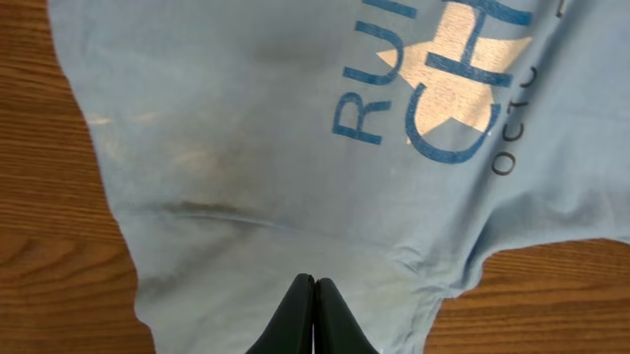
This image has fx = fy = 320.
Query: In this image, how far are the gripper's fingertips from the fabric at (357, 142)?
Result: ~0.118 metres
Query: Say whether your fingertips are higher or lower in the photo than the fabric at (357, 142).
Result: lower
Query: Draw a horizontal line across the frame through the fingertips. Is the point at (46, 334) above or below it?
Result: below
